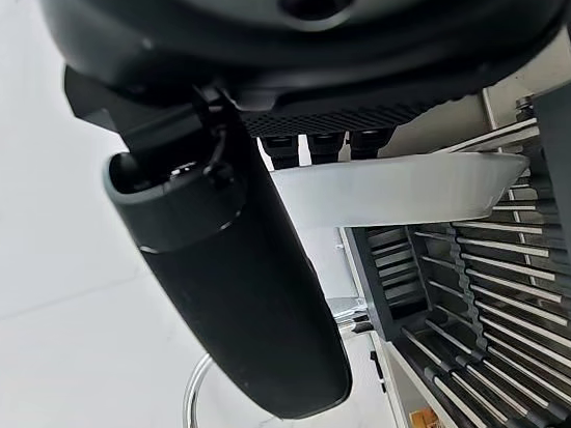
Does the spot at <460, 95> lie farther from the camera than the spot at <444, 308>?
No.
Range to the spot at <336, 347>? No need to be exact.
8 cm.
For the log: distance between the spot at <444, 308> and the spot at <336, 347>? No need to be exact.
33 cm.
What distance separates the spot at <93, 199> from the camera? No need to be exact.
50 cm.
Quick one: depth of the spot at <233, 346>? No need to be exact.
7 cm.
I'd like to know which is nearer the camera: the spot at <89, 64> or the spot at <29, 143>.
The spot at <89, 64>.
